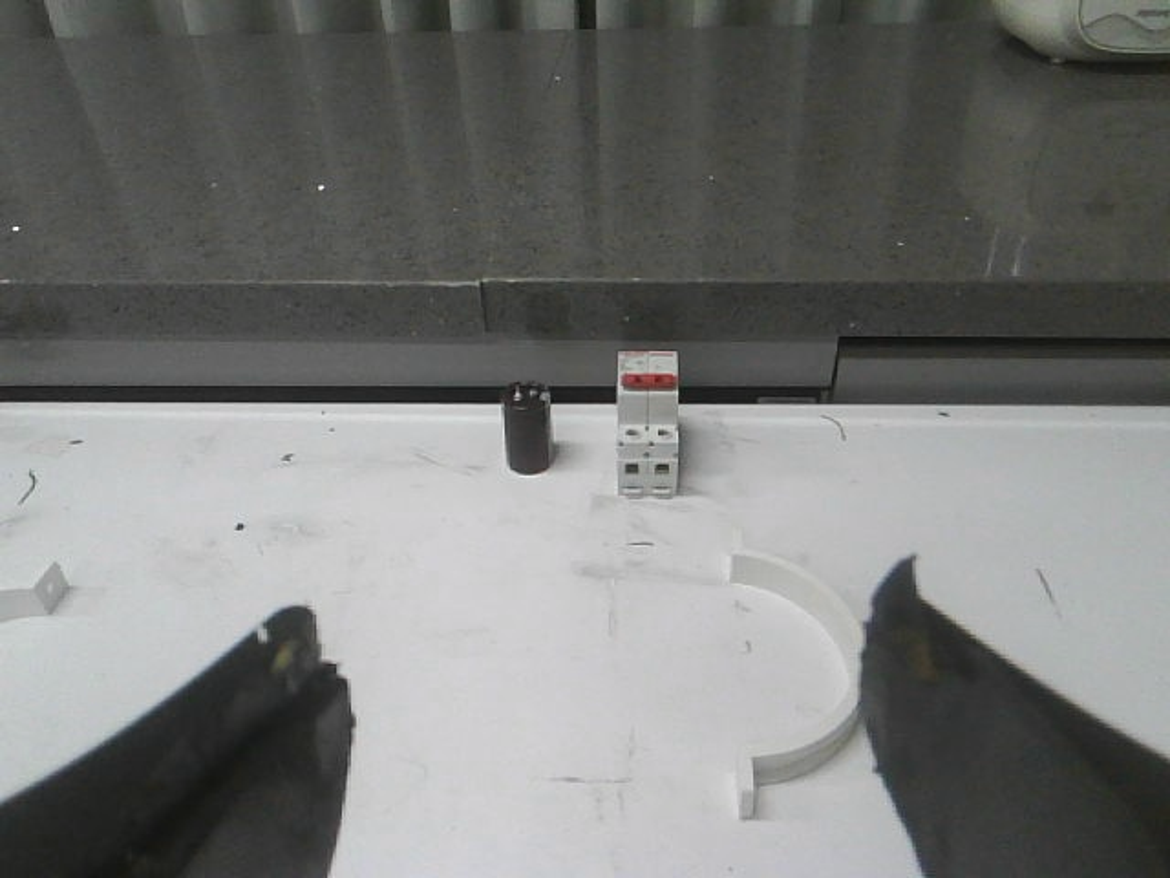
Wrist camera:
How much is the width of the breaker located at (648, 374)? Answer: About 0.034 metres
